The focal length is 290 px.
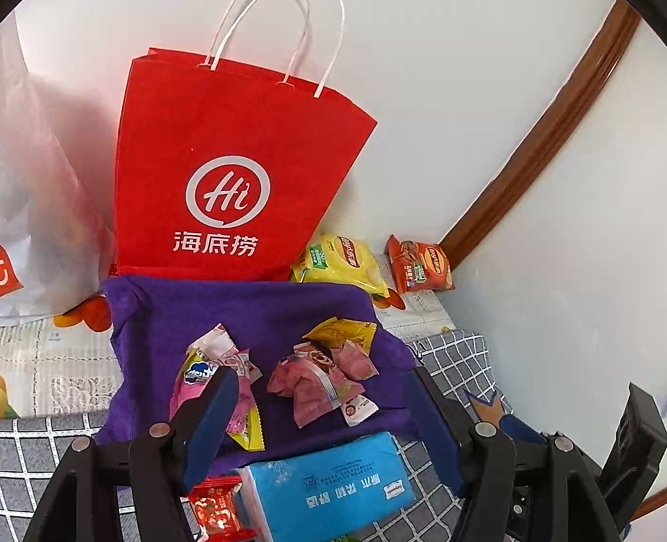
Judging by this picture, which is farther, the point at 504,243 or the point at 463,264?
the point at 463,264

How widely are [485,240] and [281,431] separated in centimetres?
63.4

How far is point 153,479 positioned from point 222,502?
0.662 feet

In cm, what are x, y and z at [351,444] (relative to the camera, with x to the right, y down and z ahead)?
(1.9, 16.5, 24.6)

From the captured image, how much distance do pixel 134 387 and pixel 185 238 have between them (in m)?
0.160

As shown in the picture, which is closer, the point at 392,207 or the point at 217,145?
the point at 217,145

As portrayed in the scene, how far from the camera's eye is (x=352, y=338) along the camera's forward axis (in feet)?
1.190

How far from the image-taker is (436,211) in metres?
0.616

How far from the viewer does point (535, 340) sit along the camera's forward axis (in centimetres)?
53.8

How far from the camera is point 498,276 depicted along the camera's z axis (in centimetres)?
63.1

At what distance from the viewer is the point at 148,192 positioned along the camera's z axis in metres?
0.225

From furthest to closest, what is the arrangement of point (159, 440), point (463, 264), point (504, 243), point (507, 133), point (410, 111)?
point (463, 264) → point (504, 243) → point (507, 133) → point (410, 111) → point (159, 440)

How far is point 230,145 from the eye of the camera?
0.230m

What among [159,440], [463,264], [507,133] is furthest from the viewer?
[463,264]

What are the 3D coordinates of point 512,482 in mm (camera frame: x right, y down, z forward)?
(45, 50, 47)

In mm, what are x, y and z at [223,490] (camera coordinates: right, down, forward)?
(-94, 189, 190)

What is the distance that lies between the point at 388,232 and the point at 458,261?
24.2cm

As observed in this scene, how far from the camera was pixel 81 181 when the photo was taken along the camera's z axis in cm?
25.1

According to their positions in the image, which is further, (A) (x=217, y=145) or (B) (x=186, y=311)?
(B) (x=186, y=311)

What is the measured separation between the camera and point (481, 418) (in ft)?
1.383

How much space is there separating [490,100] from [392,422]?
1.776 feet

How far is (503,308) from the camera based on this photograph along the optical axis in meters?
0.616

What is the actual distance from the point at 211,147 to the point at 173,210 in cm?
7.5
